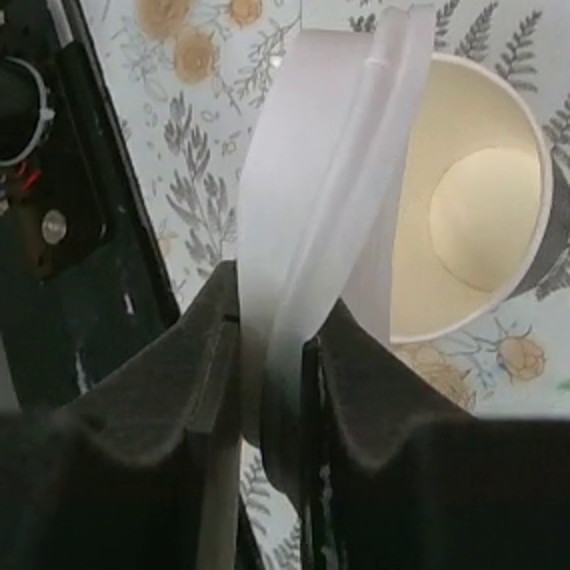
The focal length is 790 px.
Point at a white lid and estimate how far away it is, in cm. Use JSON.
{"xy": [321, 187], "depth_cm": 10.9}
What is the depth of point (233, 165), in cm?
40.6
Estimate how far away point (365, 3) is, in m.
0.376
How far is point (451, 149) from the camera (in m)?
0.322
